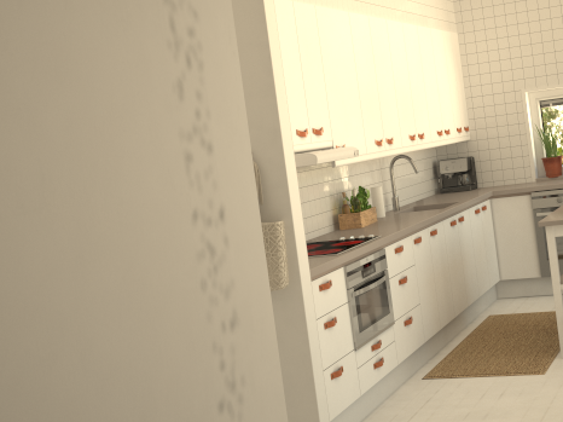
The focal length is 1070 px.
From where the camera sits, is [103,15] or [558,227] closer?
[103,15]

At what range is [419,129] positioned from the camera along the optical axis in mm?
8066

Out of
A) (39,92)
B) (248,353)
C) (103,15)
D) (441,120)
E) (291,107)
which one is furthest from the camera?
(441,120)

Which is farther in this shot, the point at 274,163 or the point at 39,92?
the point at 274,163

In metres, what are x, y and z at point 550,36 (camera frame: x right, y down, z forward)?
(2.33, -1.51, 9.22)

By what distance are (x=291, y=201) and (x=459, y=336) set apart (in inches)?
127

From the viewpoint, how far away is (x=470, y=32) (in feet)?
31.1

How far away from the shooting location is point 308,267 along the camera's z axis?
5.05 m

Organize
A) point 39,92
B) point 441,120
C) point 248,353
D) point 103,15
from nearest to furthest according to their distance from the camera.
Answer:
point 39,92
point 103,15
point 248,353
point 441,120

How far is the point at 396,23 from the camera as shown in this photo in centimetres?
779

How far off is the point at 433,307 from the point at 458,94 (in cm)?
281

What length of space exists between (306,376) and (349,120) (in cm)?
213

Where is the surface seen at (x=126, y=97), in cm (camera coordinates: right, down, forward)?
(-22, -16, 151)

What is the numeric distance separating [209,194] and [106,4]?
0.37 meters

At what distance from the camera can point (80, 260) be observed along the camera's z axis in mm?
1366

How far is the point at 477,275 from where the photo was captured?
8.34 m

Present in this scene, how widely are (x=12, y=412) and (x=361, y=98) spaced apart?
5806mm

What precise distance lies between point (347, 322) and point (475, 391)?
1.03m

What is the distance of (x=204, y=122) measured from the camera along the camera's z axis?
1720mm

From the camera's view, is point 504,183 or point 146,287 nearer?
point 146,287

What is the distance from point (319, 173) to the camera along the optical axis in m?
6.99

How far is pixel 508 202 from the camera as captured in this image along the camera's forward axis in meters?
8.96

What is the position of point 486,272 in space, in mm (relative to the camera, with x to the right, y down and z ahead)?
(1649, 495, 8611)
